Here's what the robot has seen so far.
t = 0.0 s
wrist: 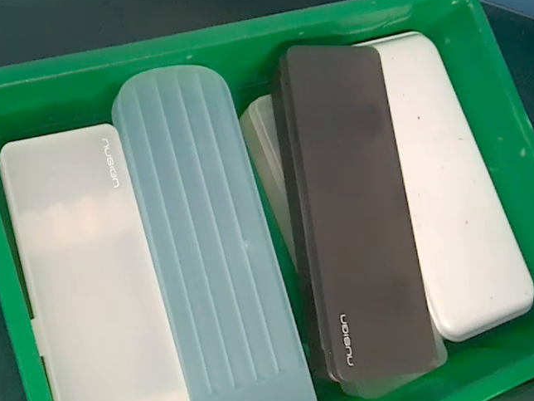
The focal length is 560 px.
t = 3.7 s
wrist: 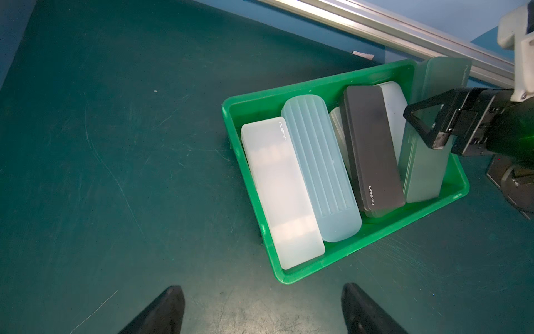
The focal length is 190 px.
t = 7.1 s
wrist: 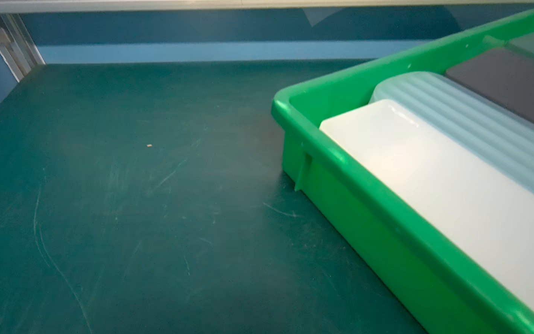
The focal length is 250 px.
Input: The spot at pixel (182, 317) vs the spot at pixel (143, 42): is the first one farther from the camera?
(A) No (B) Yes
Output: A
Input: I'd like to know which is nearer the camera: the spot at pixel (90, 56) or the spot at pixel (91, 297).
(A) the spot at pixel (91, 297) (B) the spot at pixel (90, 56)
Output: A
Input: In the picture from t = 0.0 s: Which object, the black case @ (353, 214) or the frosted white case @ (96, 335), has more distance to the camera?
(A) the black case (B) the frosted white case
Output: A
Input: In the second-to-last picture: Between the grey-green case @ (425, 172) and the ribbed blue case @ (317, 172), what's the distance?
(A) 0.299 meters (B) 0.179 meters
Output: B
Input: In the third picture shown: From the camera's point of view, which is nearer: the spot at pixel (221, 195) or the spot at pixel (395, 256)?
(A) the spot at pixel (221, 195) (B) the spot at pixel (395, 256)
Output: B
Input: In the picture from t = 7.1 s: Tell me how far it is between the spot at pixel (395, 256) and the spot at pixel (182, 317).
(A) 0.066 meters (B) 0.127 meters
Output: B
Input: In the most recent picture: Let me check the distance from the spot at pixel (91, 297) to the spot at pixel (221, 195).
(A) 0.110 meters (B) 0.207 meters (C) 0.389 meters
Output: A
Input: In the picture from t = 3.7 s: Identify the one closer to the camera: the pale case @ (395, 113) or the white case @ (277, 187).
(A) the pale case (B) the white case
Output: B
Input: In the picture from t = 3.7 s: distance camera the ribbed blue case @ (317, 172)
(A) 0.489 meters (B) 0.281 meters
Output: B
